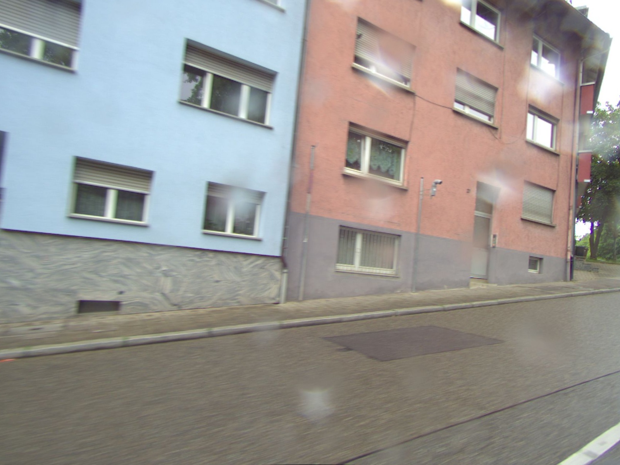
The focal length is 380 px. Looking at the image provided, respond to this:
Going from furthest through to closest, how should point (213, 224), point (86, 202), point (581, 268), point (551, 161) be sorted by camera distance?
point (581, 268) > point (551, 161) > point (213, 224) > point (86, 202)

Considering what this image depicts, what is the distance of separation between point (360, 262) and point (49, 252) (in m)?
7.08

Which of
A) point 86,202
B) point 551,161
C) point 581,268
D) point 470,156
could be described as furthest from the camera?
point 581,268

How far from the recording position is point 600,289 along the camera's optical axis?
12.6 meters

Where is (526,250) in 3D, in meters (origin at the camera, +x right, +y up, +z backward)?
(8.03, -0.65, -14.13)

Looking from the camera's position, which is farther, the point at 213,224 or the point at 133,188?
the point at 213,224

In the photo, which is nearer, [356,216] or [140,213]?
[140,213]

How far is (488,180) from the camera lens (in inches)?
512

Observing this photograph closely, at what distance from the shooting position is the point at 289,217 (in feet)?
29.9

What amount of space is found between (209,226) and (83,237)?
93.8 inches

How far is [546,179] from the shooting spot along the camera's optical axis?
1484 cm

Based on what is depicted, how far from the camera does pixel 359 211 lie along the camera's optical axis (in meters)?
10.2

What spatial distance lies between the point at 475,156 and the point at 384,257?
4.84m

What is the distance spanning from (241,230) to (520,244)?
34.7 ft

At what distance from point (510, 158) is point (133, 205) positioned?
12.5 meters

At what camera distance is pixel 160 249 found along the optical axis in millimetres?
7592

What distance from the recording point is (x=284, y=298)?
29.1 feet

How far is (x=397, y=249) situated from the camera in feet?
35.8

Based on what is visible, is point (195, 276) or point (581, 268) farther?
point (581, 268)

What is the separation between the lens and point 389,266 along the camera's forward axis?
1095 cm

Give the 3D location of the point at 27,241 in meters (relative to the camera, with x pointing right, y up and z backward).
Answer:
(-4.81, -0.15, -6.53)

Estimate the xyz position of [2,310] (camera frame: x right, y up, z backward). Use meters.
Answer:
(-5.12, -1.25, -6.38)

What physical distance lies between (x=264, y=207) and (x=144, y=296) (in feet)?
10.1
